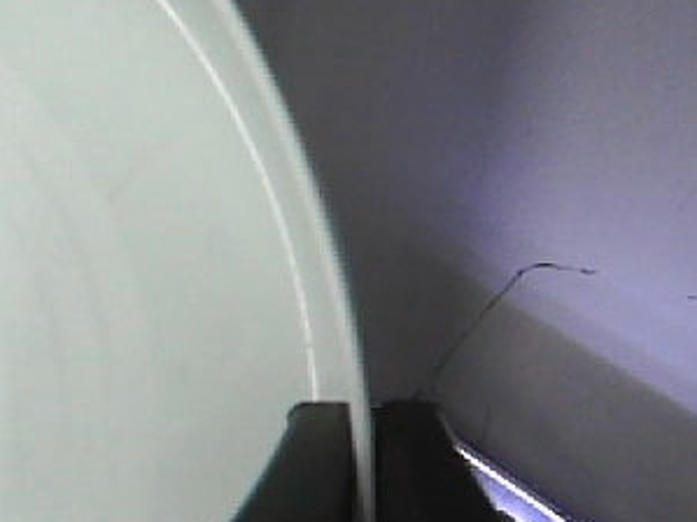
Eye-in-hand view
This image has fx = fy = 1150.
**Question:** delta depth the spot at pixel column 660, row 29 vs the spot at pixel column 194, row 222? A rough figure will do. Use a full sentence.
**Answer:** The spot at pixel column 660, row 29 is farther from the camera than the spot at pixel column 194, row 222 by 818 mm.

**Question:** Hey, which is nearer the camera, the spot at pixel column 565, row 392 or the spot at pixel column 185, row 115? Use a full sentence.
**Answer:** Of the spot at pixel column 565, row 392 and the spot at pixel column 185, row 115, the camera is closer to the spot at pixel column 185, row 115.

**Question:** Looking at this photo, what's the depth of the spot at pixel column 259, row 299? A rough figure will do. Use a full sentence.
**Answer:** Seen from the camera, the spot at pixel column 259, row 299 lies at a depth of 135 mm.

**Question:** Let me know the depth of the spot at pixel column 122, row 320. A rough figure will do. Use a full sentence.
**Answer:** The range from the camera to the spot at pixel column 122, row 320 is 140 mm.

